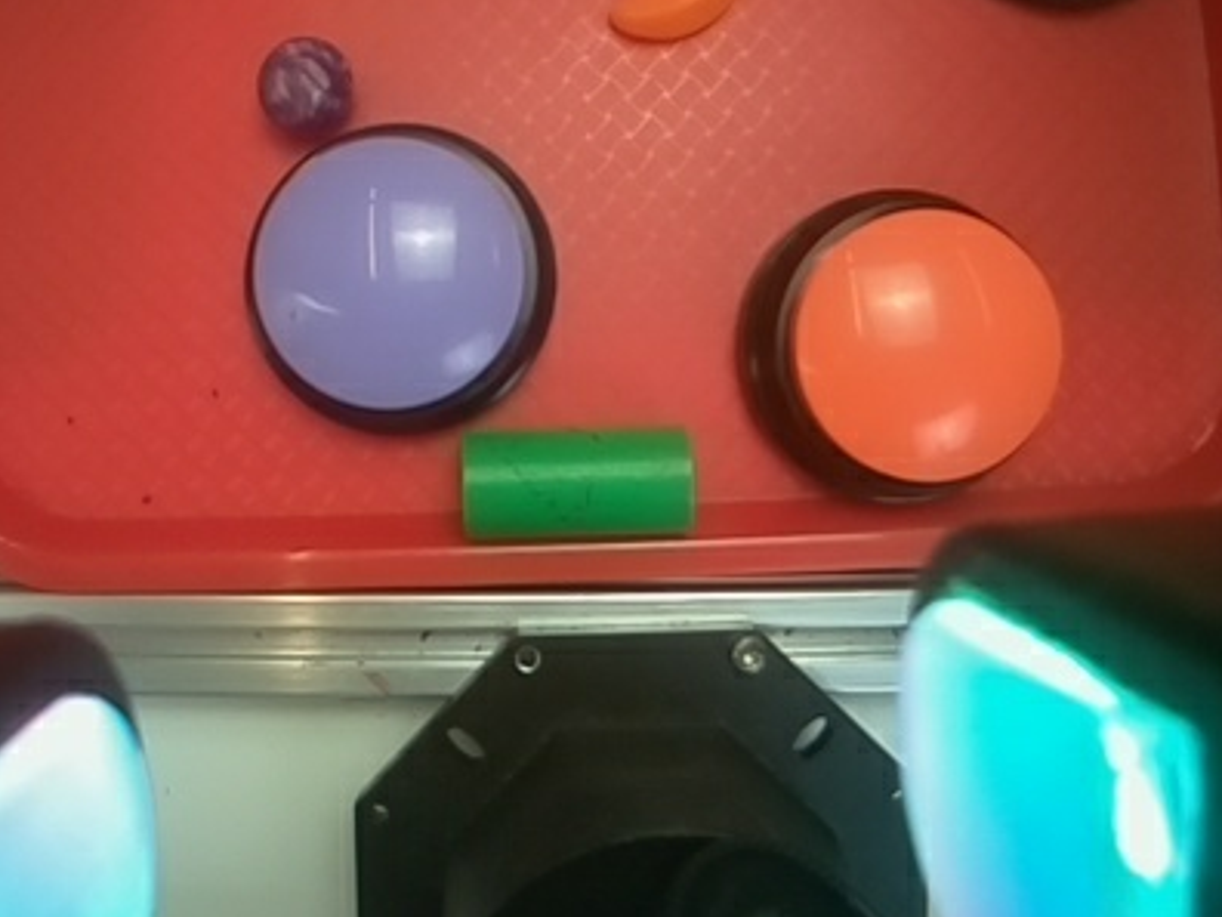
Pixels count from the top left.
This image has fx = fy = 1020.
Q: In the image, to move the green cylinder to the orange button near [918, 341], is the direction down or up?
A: up
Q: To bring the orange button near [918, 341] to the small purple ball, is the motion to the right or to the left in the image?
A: left
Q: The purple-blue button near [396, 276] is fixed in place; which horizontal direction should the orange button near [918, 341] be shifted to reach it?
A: left
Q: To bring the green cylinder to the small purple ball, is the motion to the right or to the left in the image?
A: left
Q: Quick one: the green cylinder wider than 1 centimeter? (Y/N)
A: Y
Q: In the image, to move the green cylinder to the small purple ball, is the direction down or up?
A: up
